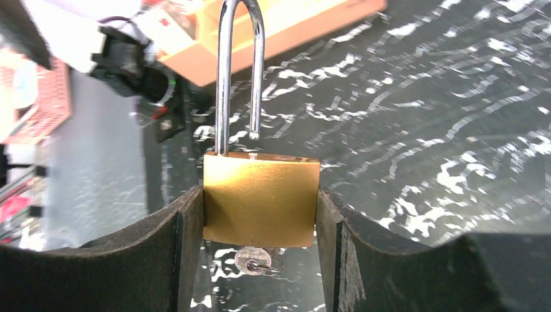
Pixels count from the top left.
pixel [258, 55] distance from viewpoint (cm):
14.4
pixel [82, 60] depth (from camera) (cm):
40.6
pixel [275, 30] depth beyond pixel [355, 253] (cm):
32.6
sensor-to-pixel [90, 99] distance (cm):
71.0
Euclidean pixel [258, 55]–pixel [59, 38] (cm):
38.7
